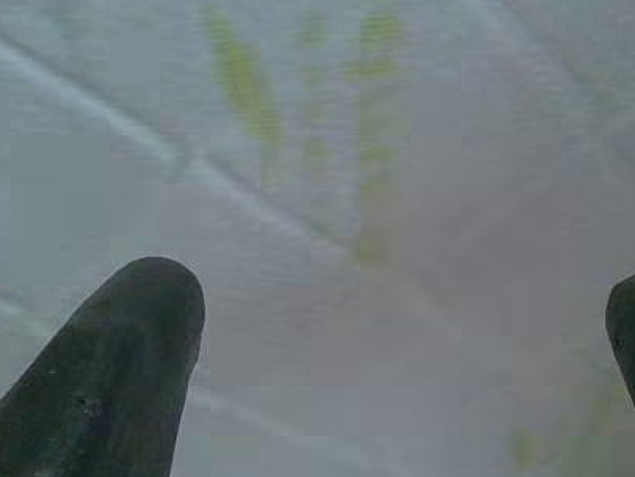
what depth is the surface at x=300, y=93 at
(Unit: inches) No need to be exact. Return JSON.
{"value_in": 8}
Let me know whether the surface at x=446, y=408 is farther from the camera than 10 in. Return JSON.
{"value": true}
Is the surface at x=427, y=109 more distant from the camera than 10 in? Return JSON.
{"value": false}
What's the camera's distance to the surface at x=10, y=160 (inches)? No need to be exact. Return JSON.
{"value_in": 8}
